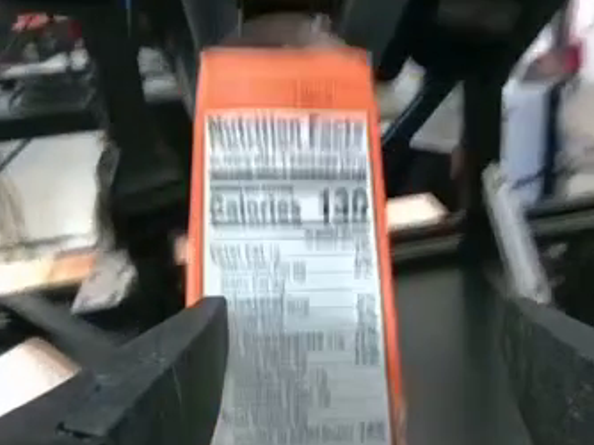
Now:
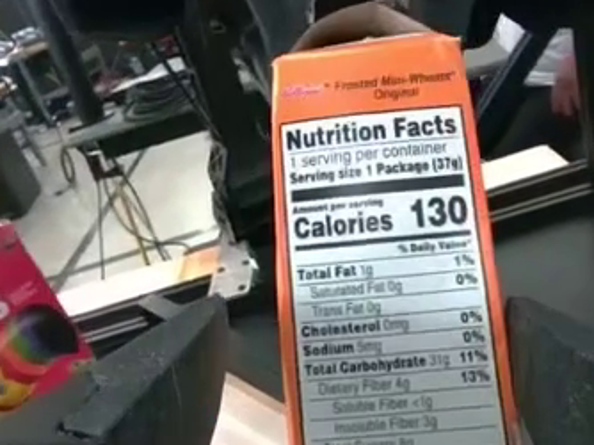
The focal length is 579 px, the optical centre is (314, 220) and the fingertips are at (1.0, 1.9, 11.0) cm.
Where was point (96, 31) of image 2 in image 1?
[19, 0]
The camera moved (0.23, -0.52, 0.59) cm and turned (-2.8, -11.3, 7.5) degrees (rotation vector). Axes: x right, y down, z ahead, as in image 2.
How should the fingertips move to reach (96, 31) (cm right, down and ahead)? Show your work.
In image 1: (19, 0)
Lens distortion: too large to triangulate
Depth by eye ~ 19.0 cm
Right of the camera = (x - centre x) * depth / focal length = (96 - 314) * 19.0 / 579 = -7.2 cm
Down from the camera = (y - centre y) * depth / focal length = (31 - 220) * 19.0 / 579 = -6.2 cm
From the fingertips = (right, down, depth) - fingertips = (-7.2, -6.2, 19.0) - (1.0, 1.9, 11.0) = (-8.2, -8.1, 8.0) cm
Would the fingertips close on that exact spot? no
